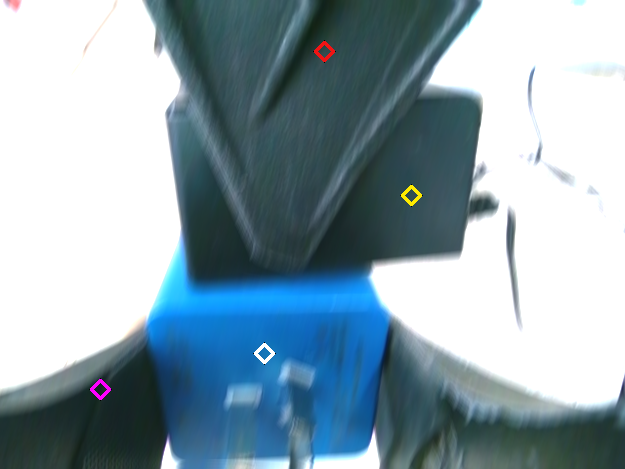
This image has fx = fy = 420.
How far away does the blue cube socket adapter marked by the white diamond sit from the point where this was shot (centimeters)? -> Roughly 10.4 centimeters from the viewpoint.
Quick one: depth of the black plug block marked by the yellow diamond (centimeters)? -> The black plug block marked by the yellow diamond sits about 10.1 centimeters away.
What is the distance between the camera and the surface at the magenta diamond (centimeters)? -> 7.7 centimeters.
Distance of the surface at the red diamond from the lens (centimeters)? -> Roughly 7.4 centimeters.
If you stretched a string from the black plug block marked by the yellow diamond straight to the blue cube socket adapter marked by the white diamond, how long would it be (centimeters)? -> Close to 5.3 centimeters.
